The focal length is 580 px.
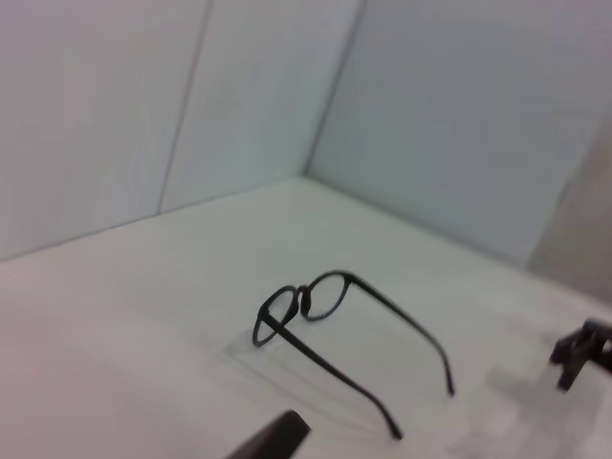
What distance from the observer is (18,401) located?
14.62 inches

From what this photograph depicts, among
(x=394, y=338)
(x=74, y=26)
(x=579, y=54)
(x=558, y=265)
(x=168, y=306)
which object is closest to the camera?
(x=74, y=26)

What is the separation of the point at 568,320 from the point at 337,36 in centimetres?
52.1

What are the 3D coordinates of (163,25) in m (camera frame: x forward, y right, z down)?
(0.536, -0.124, -0.189)

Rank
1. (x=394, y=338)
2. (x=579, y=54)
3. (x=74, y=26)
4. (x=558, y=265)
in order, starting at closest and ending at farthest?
(x=74, y=26)
(x=394, y=338)
(x=579, y=54)
(x=558, y=265)

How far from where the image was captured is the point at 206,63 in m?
0.62

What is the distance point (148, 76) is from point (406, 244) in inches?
17.64

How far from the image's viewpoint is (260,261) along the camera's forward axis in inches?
25.35

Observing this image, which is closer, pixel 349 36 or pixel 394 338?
pixel 394 338

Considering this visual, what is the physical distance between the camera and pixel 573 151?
2.746 feet

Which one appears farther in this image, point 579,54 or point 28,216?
point 579,54

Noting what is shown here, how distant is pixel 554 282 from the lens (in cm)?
87.5

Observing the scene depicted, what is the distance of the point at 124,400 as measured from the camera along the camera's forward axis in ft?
1.30

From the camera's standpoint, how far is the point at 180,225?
2.170ft

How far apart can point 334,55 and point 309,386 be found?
0.60 metres

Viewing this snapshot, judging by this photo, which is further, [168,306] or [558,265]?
[558,265]

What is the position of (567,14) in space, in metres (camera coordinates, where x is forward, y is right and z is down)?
(0.798, 0.363, -0.296)

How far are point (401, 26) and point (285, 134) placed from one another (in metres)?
0.24

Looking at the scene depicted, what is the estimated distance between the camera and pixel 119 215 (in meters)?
0.60

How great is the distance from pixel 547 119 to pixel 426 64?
19.2 cm

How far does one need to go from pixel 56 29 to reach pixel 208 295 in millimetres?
256

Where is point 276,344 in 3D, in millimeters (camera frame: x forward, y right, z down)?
(508, -20, 98)

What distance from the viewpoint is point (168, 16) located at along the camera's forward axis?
1.764 feet
